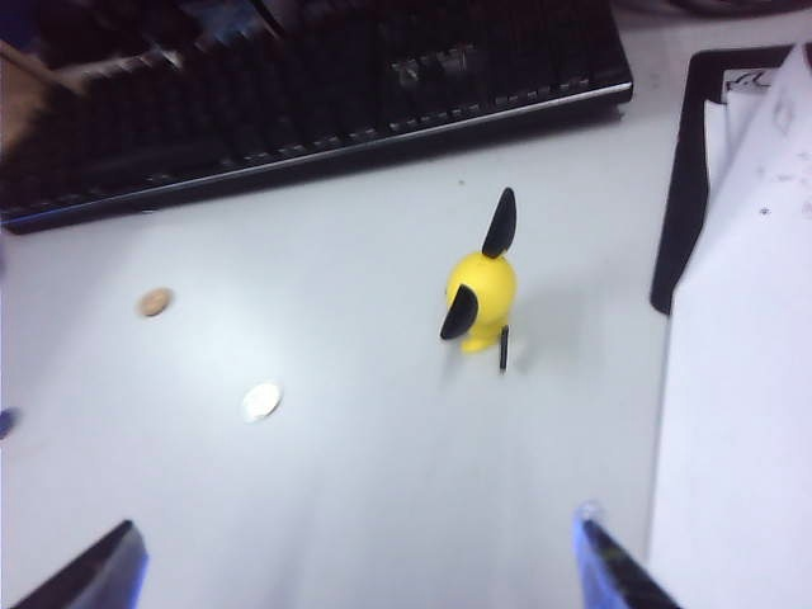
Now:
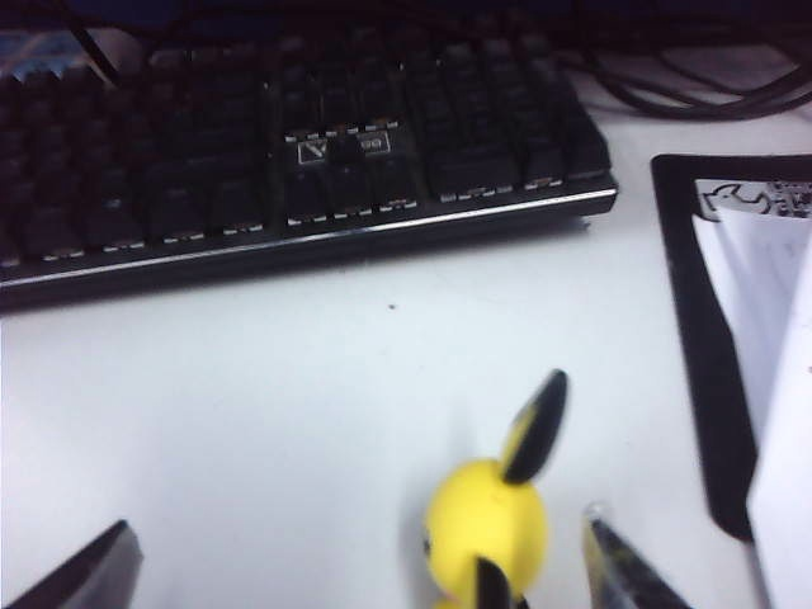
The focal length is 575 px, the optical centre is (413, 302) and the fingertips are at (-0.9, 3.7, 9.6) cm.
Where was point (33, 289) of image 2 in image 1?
[239, 178]
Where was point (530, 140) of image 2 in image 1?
[566, 49]
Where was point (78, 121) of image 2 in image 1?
[258, 66]
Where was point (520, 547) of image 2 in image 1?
[492, 288]
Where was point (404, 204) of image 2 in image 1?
[469, 106]
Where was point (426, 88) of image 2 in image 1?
[495, 15]
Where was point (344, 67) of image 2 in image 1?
[436, 6]
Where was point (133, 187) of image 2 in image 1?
[293, 108]
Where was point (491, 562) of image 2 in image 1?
[467, 287]
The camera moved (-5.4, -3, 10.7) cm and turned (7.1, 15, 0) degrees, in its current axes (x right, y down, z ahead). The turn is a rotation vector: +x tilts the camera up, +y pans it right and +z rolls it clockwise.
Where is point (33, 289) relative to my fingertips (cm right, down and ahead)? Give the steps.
Match in image 1: (239, 178)
Lens distortion: small
With the camera's turn undone = (239, 178) rotated by (-7.1, -15, 0) degrees = (62, 241)
Disparity in y = 241 - 289 = -48 px
Pixels from centre = 241 - 302 = -61 px
Depth = (focal length · move down - pixels from centre · move ahead) / disparity = (575 · (-3) - (-61) · 10.7) / (-48) = (-1725 - (-652.7)) / (-48) = -1072.3 / (-48) = 22.3 cm
Right of the camera = (x - centre x) · depth / focal length = (33 - 413) · 22.3 / 575 = -14.7 cm
Down from the camera = (y - centre y) · depth / focal length = (289 - 302) · 22.3 / 575 = -0.5 cm
From the fingertips = (right, down, depth) - fingertips = (-14.7, -0.5, 22.3) - (-0.9, 3.7, 9.6) = (-13.8, -4.2, 12.7) cm
Between the fingers? no
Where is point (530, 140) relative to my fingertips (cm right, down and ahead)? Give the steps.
Match in image 1: (566, 49)
Lens distortion: small
With the camera's turn undone = (566, 49) rotated by (-7.1, -15, 0) degrees = (409, 137)
Disparity in x = 409 - 530 = -121 px
Pixels from centre = 409 - 413 = -4 px
Depth = (focal length · move right - pixels from centre · move ahead) / disparity = (575 · (-5.4) - (-4) · 10.7) / (-121) = (-3105 - (-42.8)) / (-121) = -3062.2 / (-121) = 25.3 cm
Right of the camera = (x - centre x) · depth / focal length = (530 - 413) · 25.3 / 575 = 5.1 cm
Down from the camera = (y - centre y) · depth / focal length = (140 - 302) · 25.3 / 575 = -7.1 cm
From the fingertips = (right, down, depth) - fingertips = (5.1, -7.1, 25.3) - (-0.9, 3.7, 9.6) = (6.0, -10.8, 15.7) cm
Between the fingers? no
